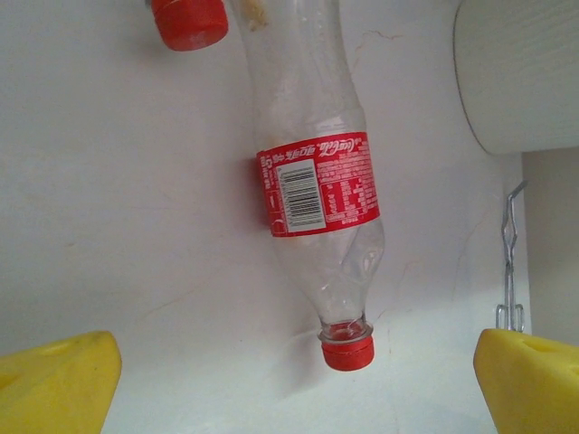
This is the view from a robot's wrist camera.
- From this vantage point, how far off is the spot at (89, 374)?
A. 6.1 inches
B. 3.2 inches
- B
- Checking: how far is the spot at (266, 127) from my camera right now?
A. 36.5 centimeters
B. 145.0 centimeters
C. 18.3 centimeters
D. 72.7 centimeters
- C
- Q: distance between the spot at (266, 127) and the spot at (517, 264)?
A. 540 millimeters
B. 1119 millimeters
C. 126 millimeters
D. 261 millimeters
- A
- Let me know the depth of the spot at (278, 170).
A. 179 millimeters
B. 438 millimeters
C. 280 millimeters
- A
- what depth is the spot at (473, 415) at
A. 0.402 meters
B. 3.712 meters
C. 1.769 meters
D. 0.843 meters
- A
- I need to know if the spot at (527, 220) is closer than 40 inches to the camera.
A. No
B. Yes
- B
